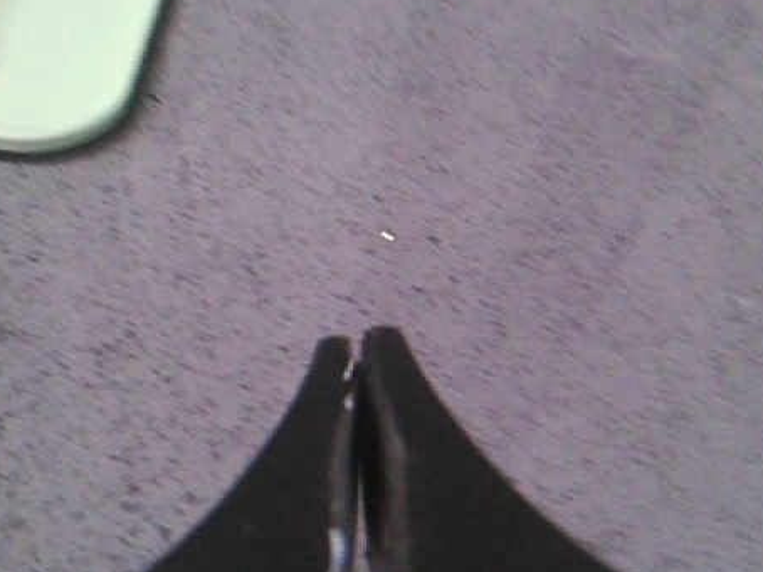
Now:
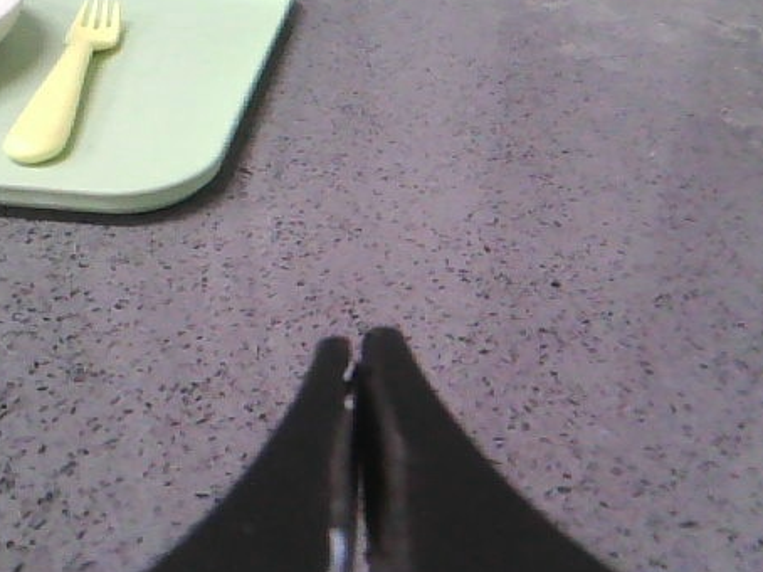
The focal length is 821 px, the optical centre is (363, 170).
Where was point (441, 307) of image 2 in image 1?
[330, 263]
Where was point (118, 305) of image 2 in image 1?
[33, 257]
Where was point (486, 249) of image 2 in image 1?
[376, 199]
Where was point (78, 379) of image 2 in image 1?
[0, 339]
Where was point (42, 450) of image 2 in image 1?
out of view
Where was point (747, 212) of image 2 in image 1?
[612, 160]
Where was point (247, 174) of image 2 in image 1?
[156, 101]
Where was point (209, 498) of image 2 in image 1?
[120, 459]
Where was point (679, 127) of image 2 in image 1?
[571, 54]
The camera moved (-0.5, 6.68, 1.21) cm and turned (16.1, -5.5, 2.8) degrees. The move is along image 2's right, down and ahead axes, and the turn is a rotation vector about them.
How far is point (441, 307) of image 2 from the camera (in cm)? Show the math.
In image 1: (330, 263)
Lens distortion: small
Corrected for the turn = (330, 263) rotated by (-16.1, 5.5, -2.8) degrees = (421, 511)
Parallax in y = 511 − 307 = 204 px
Pixels from centre = 511 − 170 = 341 px
Depth = (focal length × move down − pixels from centre × move ahead) / parallax = (821 × 6.68 − 341 × 1.21) / 204 = (5484.28 − 412.61) / 204 = 5071.67 / 204 = 24.9 cm
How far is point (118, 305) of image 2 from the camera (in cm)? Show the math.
In image 1: (33, 257)
Lens distortion: small
Corrected for the turn = (33, 257) rotated by (-16.1, 5.5, -2.8) degrees = (112, 512)
Parallax in y = 512 − 305 = 207 px
Pixels from centre = 512 − 170 = 342 px
Depth = (focal length × move down − pixels from centre × move ahead) / parallax = (821 × 6.68 − 342 × 1.21) / 207 = (5484.28 − 413.82) / 207 = 5070.46 / 207 = 24.5 cm
